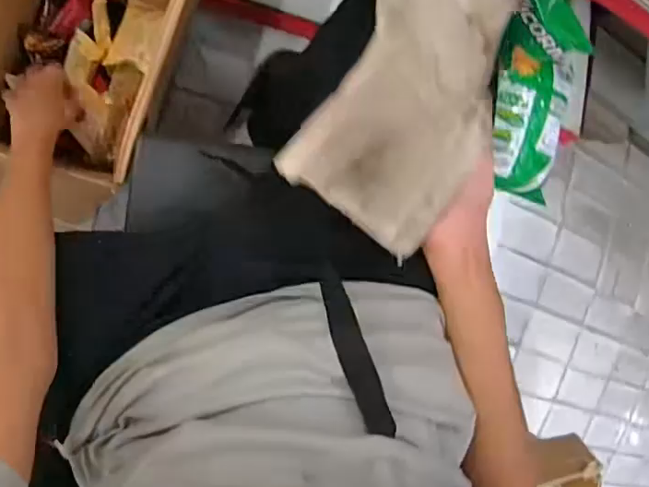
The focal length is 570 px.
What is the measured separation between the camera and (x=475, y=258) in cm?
49.6

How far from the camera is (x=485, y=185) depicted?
1.582 ft

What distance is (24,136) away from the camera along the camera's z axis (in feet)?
1.686

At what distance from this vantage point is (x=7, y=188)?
0.448 m

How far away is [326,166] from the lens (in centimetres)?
44.5

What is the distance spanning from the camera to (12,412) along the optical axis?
317 millimetres

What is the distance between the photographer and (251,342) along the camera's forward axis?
425mm

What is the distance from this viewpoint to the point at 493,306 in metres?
0.502
